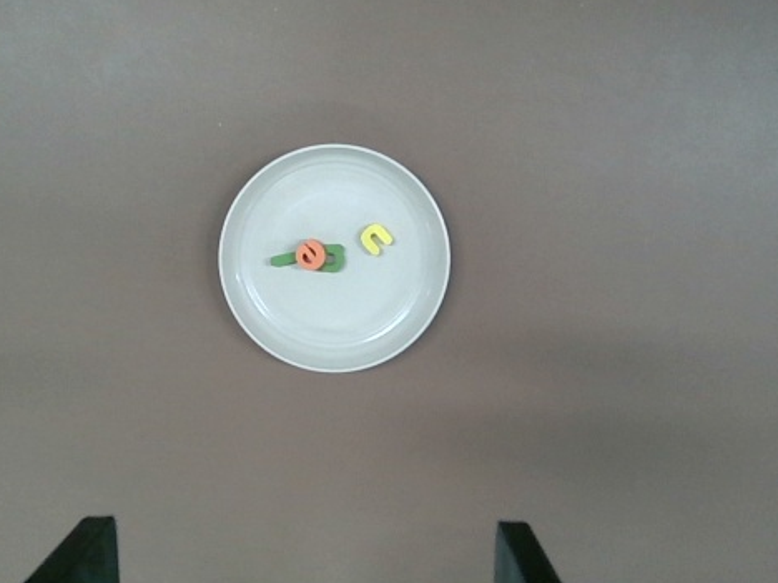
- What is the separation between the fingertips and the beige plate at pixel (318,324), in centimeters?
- Around 42.2cm to the beige plate.
